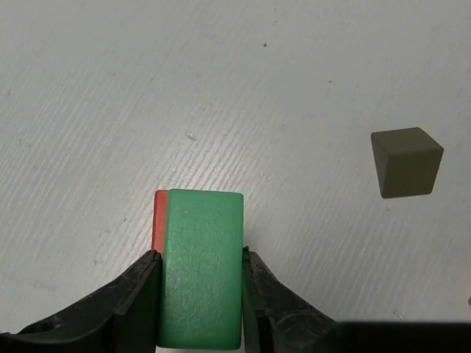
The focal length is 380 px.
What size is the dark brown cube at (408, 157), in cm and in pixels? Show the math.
Actual size ≈ 3.8 cm
Opposite edges: (405, 129), (413, 195)
Apparent size = √((413 - 405)² + (195 - 129)²) = 66 px
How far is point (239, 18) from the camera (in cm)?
23.3
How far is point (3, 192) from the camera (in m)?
0.220
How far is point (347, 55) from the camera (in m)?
0.227
